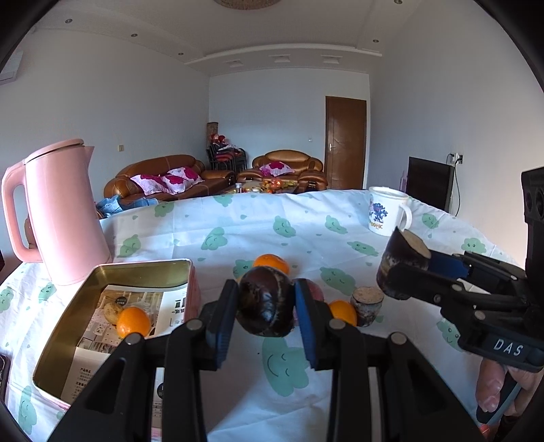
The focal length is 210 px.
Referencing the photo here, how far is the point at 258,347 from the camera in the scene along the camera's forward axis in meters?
0.18

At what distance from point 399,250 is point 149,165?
121.18 inches

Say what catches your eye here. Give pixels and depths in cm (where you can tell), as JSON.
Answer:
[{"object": "tall pink kettle", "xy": [58, 211]}, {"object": "smaller cut chunk", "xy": [367, 304], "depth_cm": 18.2}, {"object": "white mug", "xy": [388, 211], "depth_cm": 38.9}, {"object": "round dark purple fruit", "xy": [266, 311], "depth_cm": 10.5}, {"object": "golden tin", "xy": [102, 272], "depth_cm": 21.6}, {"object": "reddish fruit", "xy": [316, 291]}]

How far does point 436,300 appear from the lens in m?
0.08

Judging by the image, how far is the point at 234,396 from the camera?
0.422ft

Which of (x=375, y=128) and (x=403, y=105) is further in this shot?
(x=375, y=128)

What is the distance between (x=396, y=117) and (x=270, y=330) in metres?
3.53

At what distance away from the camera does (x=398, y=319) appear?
0.20 m

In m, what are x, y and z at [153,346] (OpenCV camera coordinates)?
(-0.044, 0.045, 0.064)

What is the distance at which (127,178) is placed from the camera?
81.54 inches

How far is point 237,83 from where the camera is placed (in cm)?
374.1

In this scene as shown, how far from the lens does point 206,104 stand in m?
3.94

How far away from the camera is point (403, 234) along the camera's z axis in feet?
0.38

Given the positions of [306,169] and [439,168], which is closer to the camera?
[439,168]

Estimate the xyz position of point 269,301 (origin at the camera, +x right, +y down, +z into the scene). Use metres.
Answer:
(0.002, 0.036, 0.107)

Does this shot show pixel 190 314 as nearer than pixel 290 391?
No

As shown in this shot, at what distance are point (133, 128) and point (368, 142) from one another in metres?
4.30

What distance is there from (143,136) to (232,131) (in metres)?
2.15
